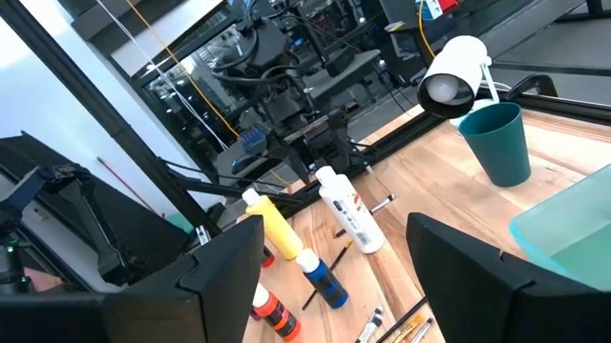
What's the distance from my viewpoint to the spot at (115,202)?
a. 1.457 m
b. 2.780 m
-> b.
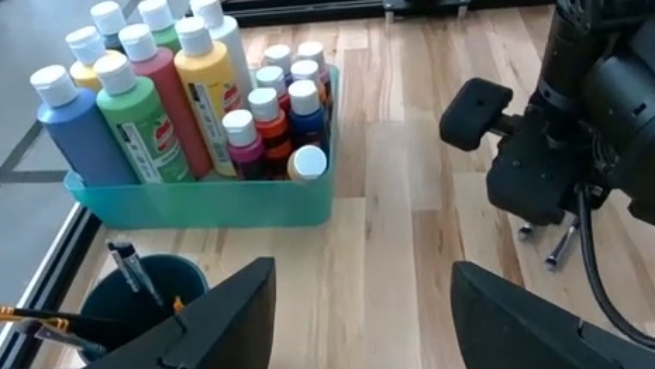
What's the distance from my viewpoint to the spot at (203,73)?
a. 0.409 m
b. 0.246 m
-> a.
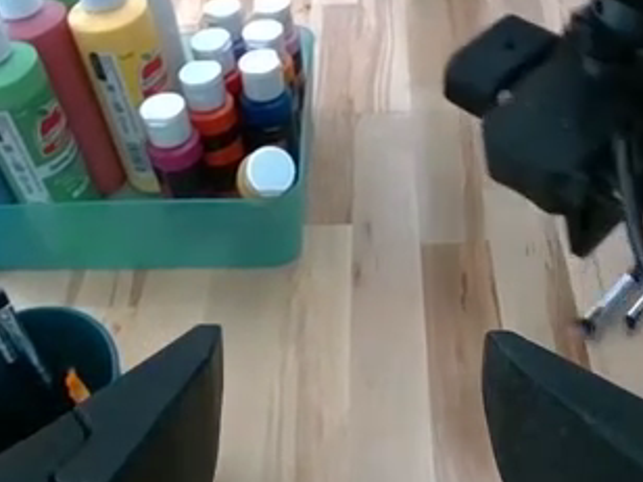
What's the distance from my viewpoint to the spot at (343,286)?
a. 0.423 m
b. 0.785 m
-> a.
